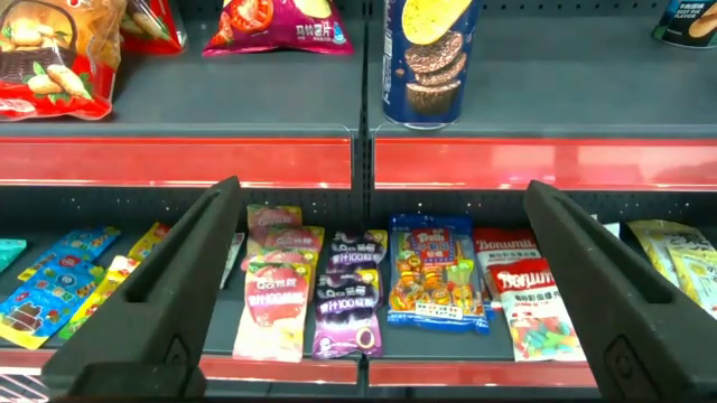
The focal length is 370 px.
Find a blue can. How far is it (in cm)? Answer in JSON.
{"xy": [429, 26], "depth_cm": 24.3}
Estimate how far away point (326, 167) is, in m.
0.292
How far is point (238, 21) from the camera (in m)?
0.390
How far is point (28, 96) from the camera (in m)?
0.308
